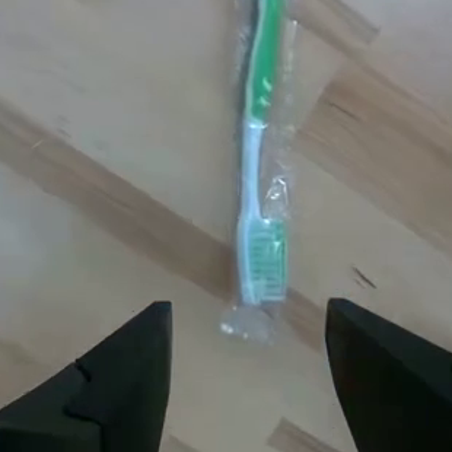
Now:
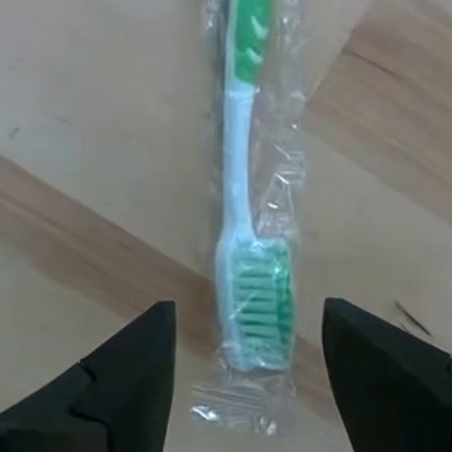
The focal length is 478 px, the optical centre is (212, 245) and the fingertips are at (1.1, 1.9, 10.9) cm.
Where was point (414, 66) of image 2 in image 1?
[365, 111]
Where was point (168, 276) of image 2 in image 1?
[199, 242]
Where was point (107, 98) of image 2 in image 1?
[164, 125]
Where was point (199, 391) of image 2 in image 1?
[224, 315]
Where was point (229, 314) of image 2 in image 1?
[245, 266]
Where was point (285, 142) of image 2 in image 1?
[282, 157]
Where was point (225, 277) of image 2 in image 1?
[242, 241]
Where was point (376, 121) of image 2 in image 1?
[340, 145]
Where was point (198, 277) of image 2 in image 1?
[220, 243]
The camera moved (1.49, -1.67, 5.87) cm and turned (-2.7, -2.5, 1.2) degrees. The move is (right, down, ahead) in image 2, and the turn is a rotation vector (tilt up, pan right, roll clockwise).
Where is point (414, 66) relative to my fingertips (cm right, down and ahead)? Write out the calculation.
Same point in image 1: (365, 111)
Lens distortion: small
With the camera's turn undone = (365, 111) rotated by (2.7, 2.5, -1.2) degrees = (388, 81)
Parallax in x = 388 - 414 = -26 px
Pixels from centre = 388 - 212 = 176 px
Depth = (focal length * move right - pixels from centre * move ahead) / parallax = (478 * 1.49 - 176 * 5.87) / (-26) = (712.22 - 1033.12) / (-26) = -320.9 / (-26) = 12.3 cm
Right of the camera = (x - centre x) * depth / focal length = (414 - 212) * 12.3 / 478 = 5.2 cm
Down from the camera = (y - centre y) * depth / focal length = (66 - 245) * 12.3 / 478 = -4.6 cm
Offset = (right, down, depth) - fingertips = (5.2, -4.6, 12.3) - (1.1, 1.9, 10.9) = (4.1, -6.5, 1.4) cm
Between the fingers? no
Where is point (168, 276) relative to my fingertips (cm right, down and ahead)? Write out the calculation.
Same point in image 1: (199, 242)
Lens distortion: small
With the camera's turn undone = (199, 242) rotated by (2.7, 2.5, -1.2) degrees = (220, 220)
Parallax in y = 220 - 276 = -56 px
Pixels from centre = 220 - 245 = -25 px
Depth = (focal length * move down - pixels from centre * move ahead) / parallax = (478 * (-1.67) - (-25) * 5.87) / (-56) = (-798.26 - (-146.75)) / (-56) = -651.51 / (-56) = 11.6 cm
Right of the camera = (x - centre x) * depth / focal length = (168 - 212) * 11.6 / 478 = -1.1 cm
Down from the camera = (y - centre y) * depth / focal length = (276 - 245) * 11.6 / 478 = 0.8 cm
Offset = (right, down, depth) - fingertips = (-1.1, 0.8, 11.6) - (1.1, 1.9, 10.9) = (-2.2, -1.1, 0.7) cm
Between the fingers? maybe
